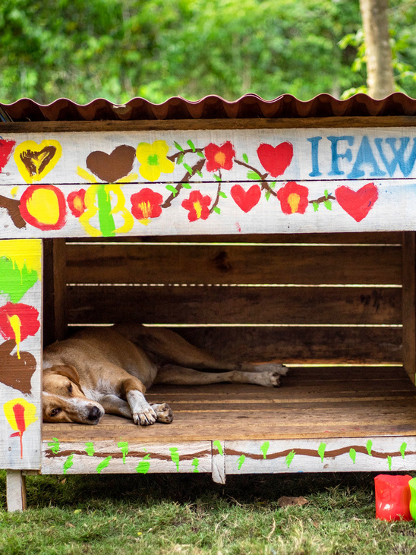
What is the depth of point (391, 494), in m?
2.96
